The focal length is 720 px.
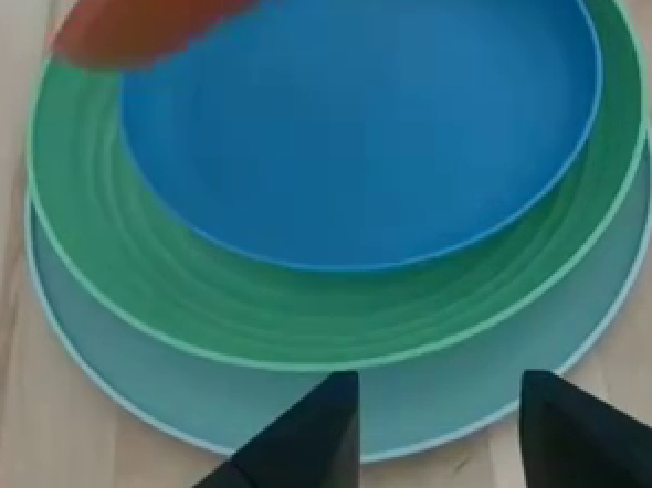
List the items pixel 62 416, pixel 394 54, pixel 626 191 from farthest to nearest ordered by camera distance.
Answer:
pixel 394 54, pixel 62 416, pixel 626 191

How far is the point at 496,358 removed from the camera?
0.253 metres

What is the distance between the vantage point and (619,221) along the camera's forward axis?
0.266m

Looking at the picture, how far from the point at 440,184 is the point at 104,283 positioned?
0.131 metres

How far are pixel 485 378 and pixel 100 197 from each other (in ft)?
0.569

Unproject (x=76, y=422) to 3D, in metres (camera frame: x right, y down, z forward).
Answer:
(-0.096, 0.069, 0.277)

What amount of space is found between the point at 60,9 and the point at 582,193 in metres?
0.291

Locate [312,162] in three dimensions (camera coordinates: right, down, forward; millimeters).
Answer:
(-5, -33, 290)

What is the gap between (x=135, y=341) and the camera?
10.81 inches

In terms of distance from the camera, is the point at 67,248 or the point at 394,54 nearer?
the point at 67,248

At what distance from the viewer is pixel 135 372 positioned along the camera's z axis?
269 mm

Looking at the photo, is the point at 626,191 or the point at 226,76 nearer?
the point at 626,191

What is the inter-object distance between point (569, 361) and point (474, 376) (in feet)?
0.113

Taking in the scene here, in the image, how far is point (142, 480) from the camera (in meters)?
0.263

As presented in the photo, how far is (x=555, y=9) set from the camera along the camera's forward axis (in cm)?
29.4

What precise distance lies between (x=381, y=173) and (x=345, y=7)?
90mm

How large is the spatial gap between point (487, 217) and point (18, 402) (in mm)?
196

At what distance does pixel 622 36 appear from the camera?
0.280 metres

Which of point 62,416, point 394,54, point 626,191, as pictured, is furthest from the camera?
point 394,54

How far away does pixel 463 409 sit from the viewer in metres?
0.247

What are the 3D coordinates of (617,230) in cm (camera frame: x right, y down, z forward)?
(11.1, -0.5, 26.5)

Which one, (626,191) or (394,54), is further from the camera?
(394,54)

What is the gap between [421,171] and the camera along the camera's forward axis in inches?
10.97
